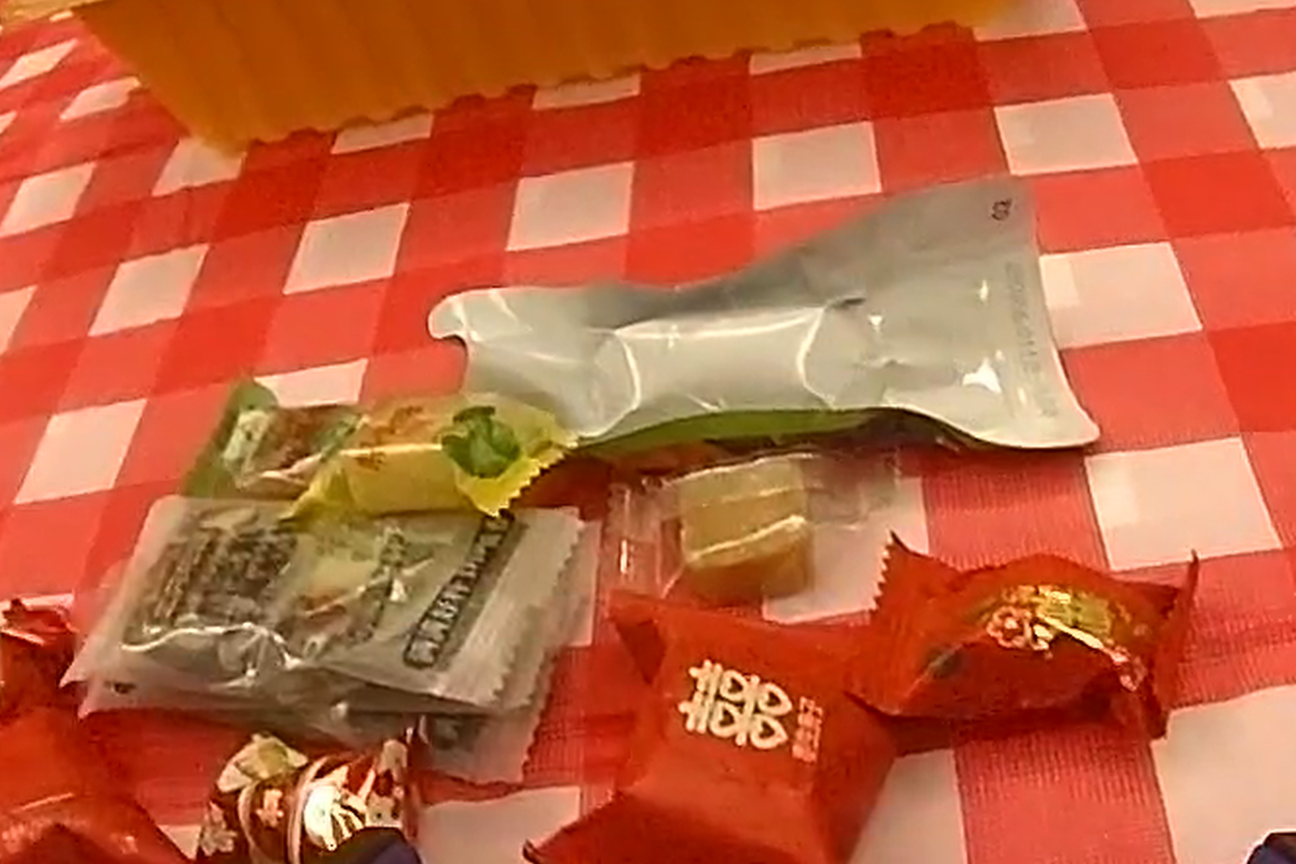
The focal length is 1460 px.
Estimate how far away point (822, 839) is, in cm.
17.8
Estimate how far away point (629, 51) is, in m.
0.348
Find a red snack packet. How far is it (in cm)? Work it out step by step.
Pixel: (1045, 635)
Opposite edges: (870, 626), (1177, 651)
Size in pixels = sqrt((1177 - 870)^2 + (651 - 626)^2) = 308 px
Real size: about 4.5 cm
Depth = focal length * real size / size in pixels = 1460 * 4.5 / 308 = 21.3 cm
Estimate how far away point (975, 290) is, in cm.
25.9
